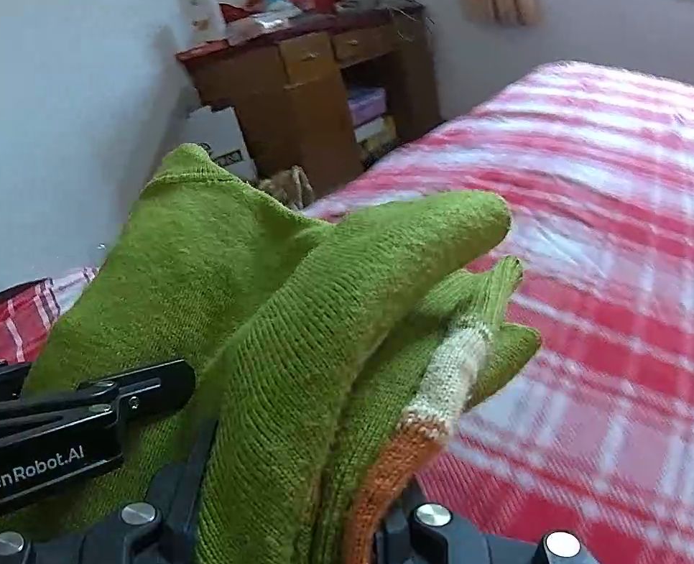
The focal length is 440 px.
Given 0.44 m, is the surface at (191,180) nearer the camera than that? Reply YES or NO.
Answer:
YES
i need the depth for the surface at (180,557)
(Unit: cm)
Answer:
6.4
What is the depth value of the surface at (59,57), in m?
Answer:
1.270
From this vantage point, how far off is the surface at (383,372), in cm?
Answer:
10.0
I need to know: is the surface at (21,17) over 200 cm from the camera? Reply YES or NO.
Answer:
NO
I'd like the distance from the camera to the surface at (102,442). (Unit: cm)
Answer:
10.4
